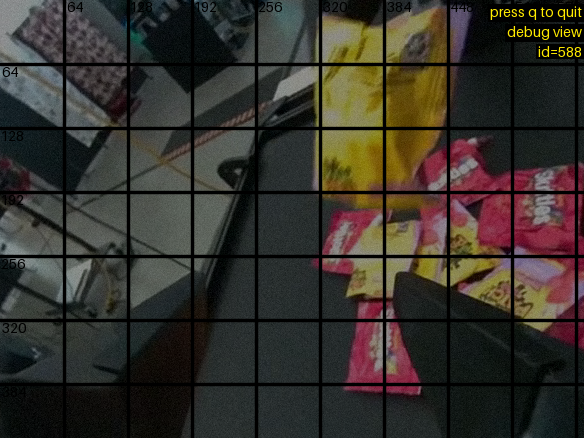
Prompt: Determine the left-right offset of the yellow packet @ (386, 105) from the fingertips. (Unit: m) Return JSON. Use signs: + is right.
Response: {"right_m": 0.037}

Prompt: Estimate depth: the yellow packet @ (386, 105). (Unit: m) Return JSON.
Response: {"value_m": 0.157}

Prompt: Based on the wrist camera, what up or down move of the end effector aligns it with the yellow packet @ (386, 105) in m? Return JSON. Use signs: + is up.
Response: {"up_m": 0.046}

